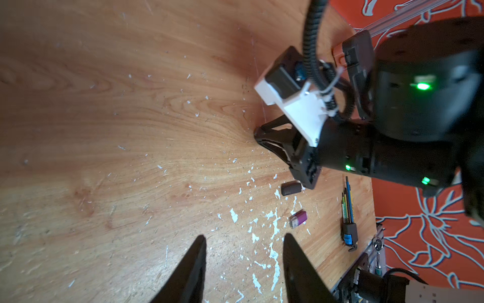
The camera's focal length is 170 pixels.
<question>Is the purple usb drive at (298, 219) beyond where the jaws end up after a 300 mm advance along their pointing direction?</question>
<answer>no</answer>
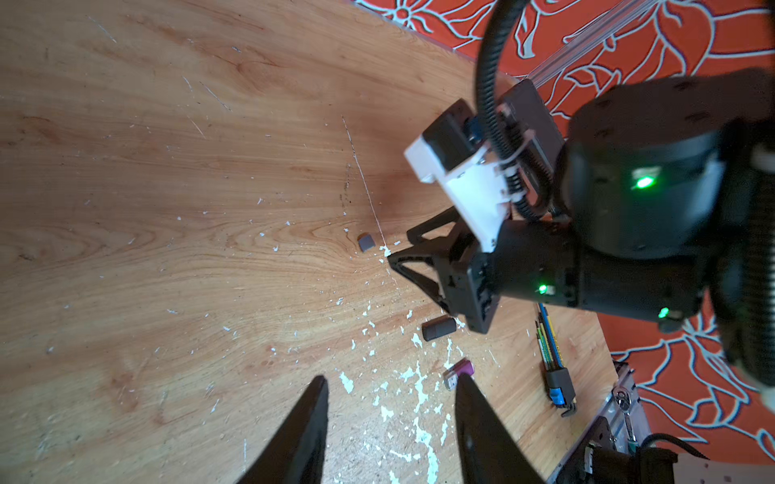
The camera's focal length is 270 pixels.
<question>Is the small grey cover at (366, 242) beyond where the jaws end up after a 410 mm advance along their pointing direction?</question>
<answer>no</answer>
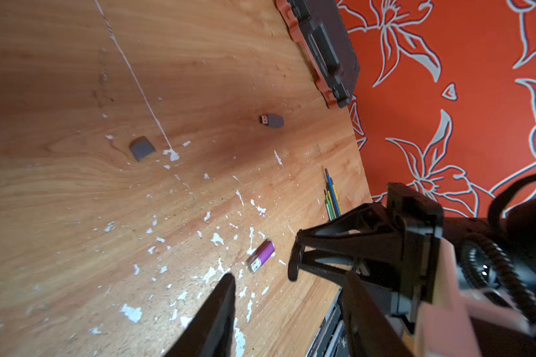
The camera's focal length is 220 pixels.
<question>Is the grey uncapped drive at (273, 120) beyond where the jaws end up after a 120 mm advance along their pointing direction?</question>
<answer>yes</answer>
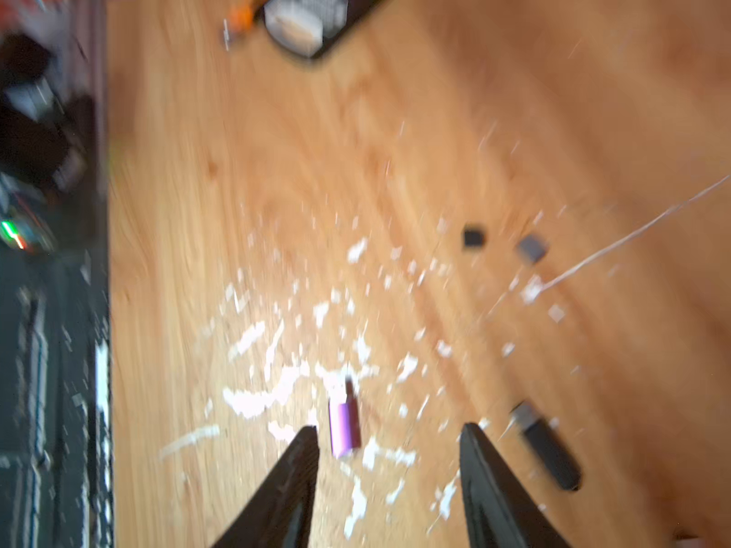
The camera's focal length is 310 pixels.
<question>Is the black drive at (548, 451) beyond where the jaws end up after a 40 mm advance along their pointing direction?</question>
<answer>yes</answer>
